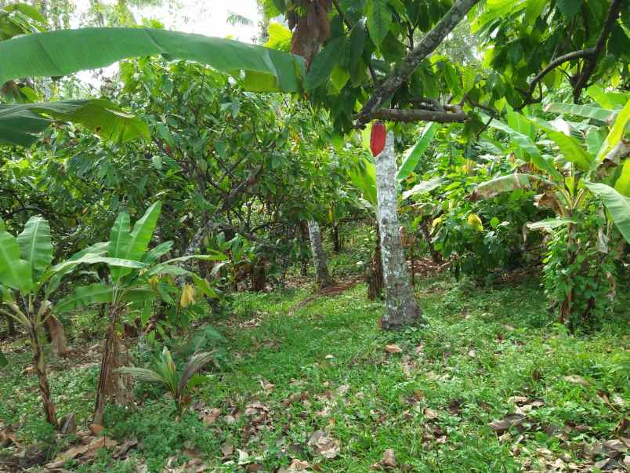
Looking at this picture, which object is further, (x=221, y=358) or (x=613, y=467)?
(x=221, y=358)

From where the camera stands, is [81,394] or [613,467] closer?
[613,467]

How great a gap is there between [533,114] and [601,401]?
4320mm

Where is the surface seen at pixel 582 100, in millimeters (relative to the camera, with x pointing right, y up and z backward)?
(3472, 1769, -5625)

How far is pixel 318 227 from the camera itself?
26.7ft

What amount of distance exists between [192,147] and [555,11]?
11.2ft

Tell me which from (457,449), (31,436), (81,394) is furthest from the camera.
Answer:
(81,394)

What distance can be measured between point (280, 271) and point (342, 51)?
695cm

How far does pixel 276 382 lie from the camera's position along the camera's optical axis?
394 centimetres

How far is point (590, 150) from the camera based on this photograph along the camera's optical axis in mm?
3766

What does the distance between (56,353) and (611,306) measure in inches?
251

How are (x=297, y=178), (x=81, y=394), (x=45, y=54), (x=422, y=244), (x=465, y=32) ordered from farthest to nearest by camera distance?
(x=465, y=32), (x=422, y=244), (x=297, y=178), (x=81, y=394), (x=45, y=54)

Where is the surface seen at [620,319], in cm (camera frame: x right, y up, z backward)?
(282, -77, -401)

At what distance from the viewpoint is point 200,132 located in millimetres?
4547

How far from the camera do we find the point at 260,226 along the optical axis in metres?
7.05

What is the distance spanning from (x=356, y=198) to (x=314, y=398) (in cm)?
392

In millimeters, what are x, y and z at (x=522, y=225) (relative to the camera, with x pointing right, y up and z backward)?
(2643, 140, -5527)

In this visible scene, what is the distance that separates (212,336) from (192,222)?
1867 millimetres

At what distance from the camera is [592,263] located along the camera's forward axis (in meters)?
3.99

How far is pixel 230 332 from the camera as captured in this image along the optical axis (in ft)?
18.6

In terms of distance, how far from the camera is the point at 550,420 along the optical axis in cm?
266

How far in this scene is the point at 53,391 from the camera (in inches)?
172

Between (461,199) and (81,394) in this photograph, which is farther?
(461,199)
